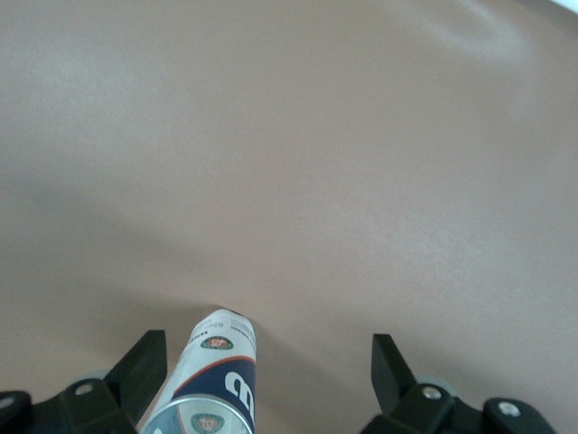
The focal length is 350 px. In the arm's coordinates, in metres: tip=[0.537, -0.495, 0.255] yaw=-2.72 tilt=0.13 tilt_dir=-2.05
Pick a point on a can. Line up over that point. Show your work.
Can: pixel (208, 395)
Spot straight below the gripper: (261, 271)
Gap right in the image ≈ -0.039 m
Gap up in the image ≈ -0.050 m
Image right, in the arm's axes = (cos(yaw), sin(yaw)) = (cos(-2.72), sin(-2.72)) = (-0.912, -0.409)
Image up, in the arm's axes = (-sin(yaw), cos(yaw)) = (0.409, -0.912)
Move = gap right × image right + gap up × image up = -0.039 × (-0.912, -0.409) + (-0.050) × (0.409, -0.912) = (0.015, 0.062) m
Target = tip + move = (0.537, -0.495) + (0.015, 0.062) = (0.552, -0.433) m
Length of the move = √(0.015² + 0.062²) = 0.064 m
Already lined up (within 0.02 m)? 0.064 ≥ 0.02, so no
